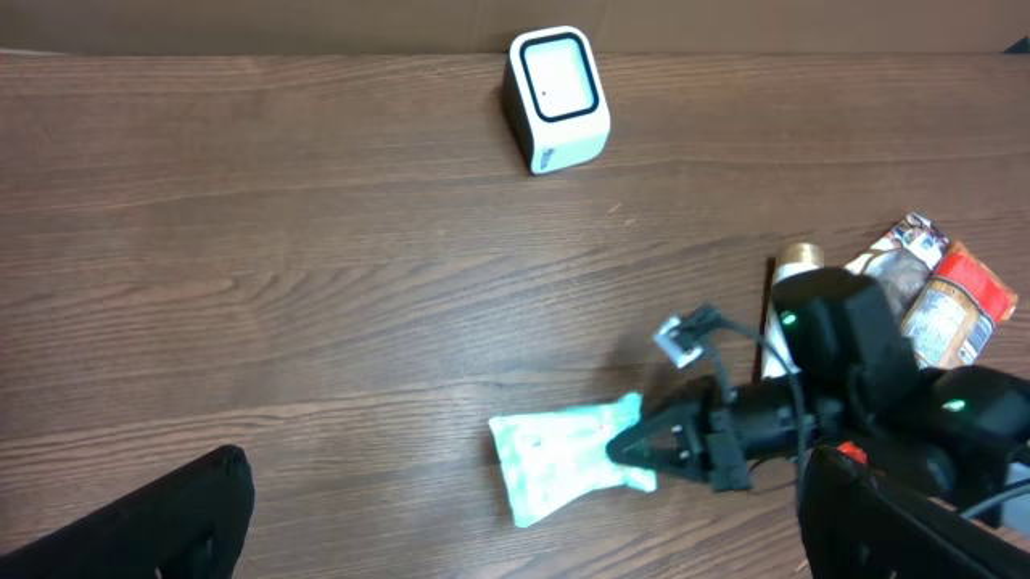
Going sideways from the left border of the picture to the white cube-shaped scanner, would the path cross the package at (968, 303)'s horizontal position?
A) yes
B) no
=> B
If you edit the photo so the package and the white cube-shaped scanner trade places, would the white cube-shaped scanner then be on the right or left of the package?
A) right
B) left
=> A
If your eyes travel up the frame, which of the white cube-shaped scanner or the package is the final one they meet?
A) the white cube-shaped scanner
B) the package
=> A
Scanning this photo from top to bottom, which of the package or the white cube-shaped scanner do you reach last?
A) the white cube-shaped scanner
B) the package
=> B
